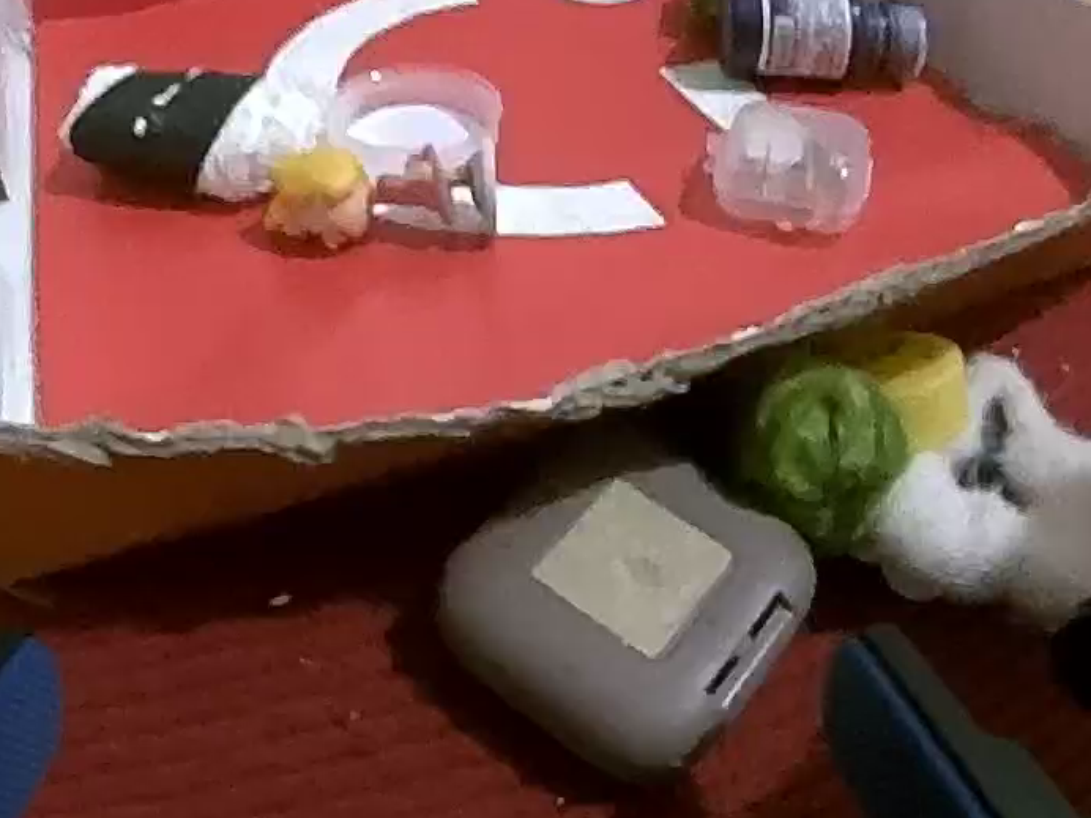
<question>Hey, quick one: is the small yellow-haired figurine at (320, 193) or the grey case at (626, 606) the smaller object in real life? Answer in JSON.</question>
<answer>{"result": "small yellow-haired figurine"}</answer>
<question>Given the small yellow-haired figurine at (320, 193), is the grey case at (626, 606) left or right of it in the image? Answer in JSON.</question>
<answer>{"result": "right"}</answer>
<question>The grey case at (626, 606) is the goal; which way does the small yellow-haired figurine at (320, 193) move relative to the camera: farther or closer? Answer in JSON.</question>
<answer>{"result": "closer"}</answer>
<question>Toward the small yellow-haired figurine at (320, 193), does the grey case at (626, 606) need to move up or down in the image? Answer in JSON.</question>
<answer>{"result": "up"}</answer>
